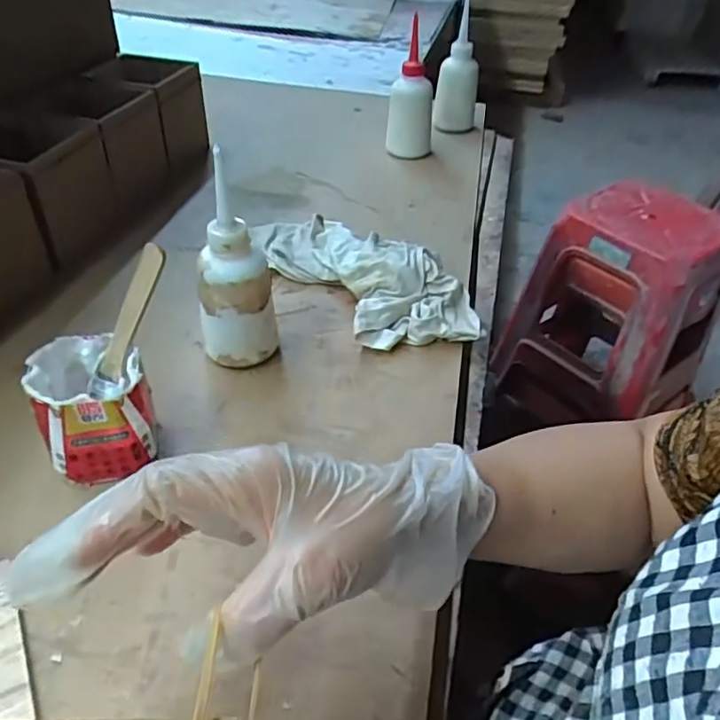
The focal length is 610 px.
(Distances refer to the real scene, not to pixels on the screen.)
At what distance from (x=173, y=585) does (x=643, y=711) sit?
0.252 meters

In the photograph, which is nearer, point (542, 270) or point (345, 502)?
point (345, 502)

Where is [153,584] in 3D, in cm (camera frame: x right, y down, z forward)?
(-12.0, 13.1, 35.4)

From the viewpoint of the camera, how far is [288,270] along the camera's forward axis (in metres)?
0.604

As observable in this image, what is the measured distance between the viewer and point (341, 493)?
0.827 ft

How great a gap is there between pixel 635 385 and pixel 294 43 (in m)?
1.160

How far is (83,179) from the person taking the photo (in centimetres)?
61.0

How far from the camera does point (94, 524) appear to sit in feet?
0.740

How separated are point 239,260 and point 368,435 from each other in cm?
16.3

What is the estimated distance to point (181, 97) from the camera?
722mm

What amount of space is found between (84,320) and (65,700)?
0.913 feet

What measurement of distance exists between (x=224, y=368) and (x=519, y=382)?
102.9 centimetres

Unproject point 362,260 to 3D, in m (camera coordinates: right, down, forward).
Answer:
(0.002, -0.093, 0.564)

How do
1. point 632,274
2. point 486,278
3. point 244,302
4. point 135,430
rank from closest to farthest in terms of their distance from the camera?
point 135,430, point 244,302, point 486,278, point 632,274

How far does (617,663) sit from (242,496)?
0.515 feet

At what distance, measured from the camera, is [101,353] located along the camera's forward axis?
1.339 feet

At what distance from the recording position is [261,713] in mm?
306

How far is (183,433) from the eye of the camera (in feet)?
1.484

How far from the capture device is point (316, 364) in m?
0.517

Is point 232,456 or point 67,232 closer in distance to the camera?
point 232,456

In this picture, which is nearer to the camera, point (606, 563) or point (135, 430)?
point (606, 563)

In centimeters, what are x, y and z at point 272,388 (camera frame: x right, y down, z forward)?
(-7.1, 2.3, 49.1)

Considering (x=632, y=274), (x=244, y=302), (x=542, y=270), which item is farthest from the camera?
(x=542, y=270)
